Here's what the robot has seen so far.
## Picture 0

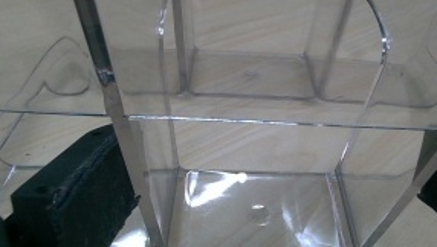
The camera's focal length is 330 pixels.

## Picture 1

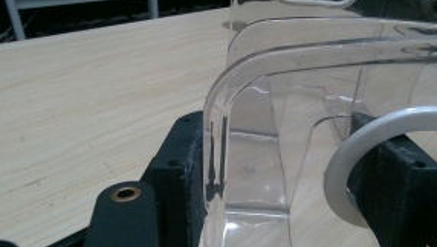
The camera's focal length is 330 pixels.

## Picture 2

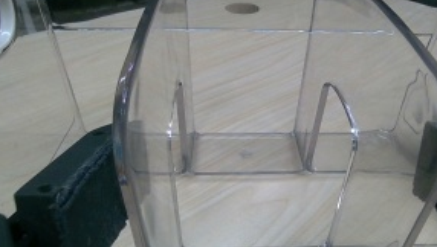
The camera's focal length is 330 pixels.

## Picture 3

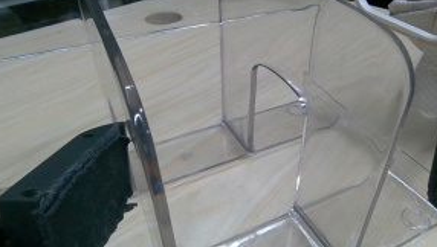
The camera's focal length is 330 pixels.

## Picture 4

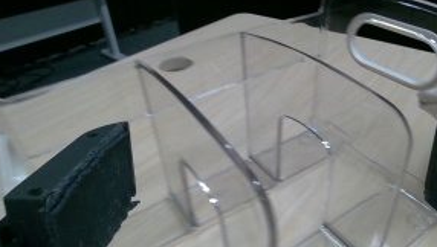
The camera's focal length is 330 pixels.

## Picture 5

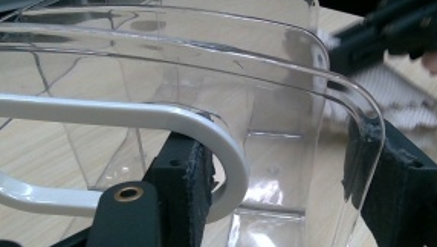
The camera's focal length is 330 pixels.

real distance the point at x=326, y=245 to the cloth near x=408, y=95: 5in
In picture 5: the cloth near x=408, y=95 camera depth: 8in
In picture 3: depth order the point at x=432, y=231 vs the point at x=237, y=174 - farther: The point at x=237, y=174
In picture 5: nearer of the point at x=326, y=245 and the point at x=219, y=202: The point at x=219, y=202
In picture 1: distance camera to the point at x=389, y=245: 3in
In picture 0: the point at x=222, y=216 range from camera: 6in
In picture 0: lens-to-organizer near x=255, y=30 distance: 10in
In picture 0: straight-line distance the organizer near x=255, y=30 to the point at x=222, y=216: 7in
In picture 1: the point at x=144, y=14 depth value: 88in
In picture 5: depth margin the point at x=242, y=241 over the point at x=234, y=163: 4in
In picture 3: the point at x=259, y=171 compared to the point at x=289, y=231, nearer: The point at x=289, y=231
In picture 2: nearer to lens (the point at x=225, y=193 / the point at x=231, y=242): The point at x=231, y=242
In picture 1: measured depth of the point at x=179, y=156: 3in
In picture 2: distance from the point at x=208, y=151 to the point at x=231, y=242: 3in
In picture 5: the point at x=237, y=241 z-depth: 8in
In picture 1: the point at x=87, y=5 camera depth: 82in
